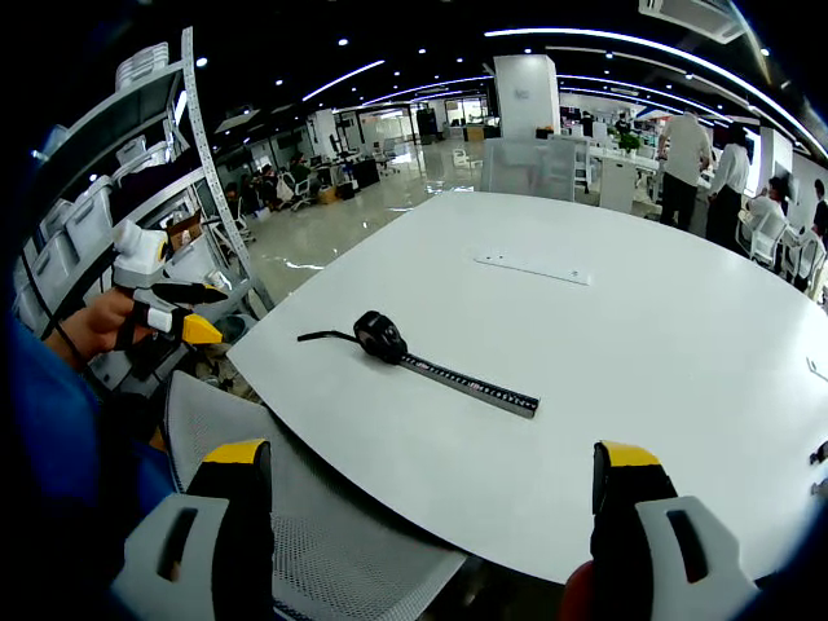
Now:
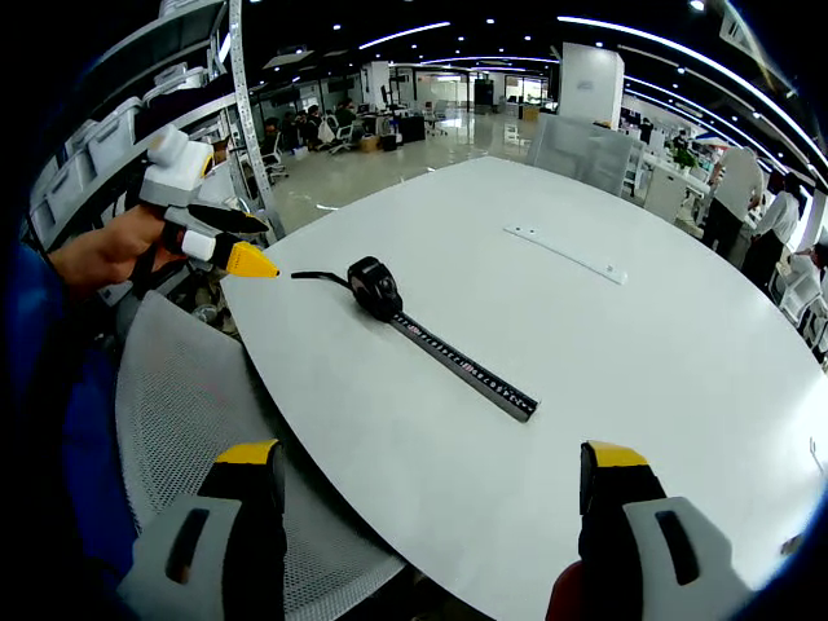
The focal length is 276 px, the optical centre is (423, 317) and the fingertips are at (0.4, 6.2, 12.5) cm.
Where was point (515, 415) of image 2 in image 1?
[522, 414]
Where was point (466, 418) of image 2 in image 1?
[482, 426]
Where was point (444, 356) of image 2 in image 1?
[453, 381]
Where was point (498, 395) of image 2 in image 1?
[505, 401]
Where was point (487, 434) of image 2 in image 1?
[502, 434]
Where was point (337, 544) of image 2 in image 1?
[403, 553]
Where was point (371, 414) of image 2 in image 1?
[403, 441]
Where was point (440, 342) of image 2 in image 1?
[446, 370]
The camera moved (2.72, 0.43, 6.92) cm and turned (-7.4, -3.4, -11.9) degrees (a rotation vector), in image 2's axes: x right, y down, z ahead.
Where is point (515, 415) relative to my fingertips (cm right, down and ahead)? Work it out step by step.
In image 1: (522, 414)
Lens distortion: too large to triangulate
Estimated depth ~ 29.8 cm
Right of the camera ~ 10.9 cm
Down from the camera ~ 11.6 cm
From the fingertips = (right, down, depth) - fingertips = (10.9, 11.6, 29.8) - (0.4, 6.2, 12.5) = (10.5, 5.4, 17.3) cm
Between the fingers? no
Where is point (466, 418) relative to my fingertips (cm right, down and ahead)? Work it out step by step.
In image 1: (482, 426)
Lens distortion: too large to triangulate
Estimated depth ~ 30.7 cm
Right of the camera ~ 5.0 cm
Down from the camera ~ 11.9 cm
From the fingertips = (right, down, depth) - fingertips = (5.0, 11.9, 30.7) - (0.4, 6.2, 12.5) = (4.6, 5.7, 18.2) cm
Between the fingers? no
